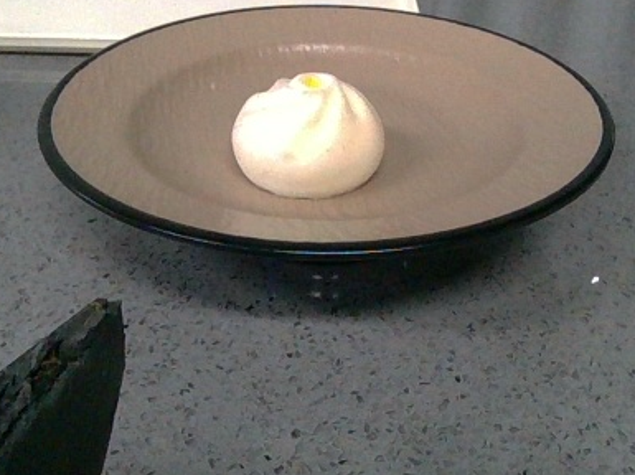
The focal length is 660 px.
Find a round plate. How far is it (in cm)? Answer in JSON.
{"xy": [498, 136], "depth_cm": 27.6}
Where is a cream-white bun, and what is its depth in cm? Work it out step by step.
Pixel: (309, 136)
Edges: (231, 135), (383, 135)
Apparent size = 383 − 231 = 152 px
Physical size ≈ 5.7 cm
Depth = focal length × physical size ÷ apparent size = 660 × 5.7 ÷ 152 = 24.8 cm
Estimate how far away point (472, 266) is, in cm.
25.0
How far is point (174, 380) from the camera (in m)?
0.199
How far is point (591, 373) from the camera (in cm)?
20.5
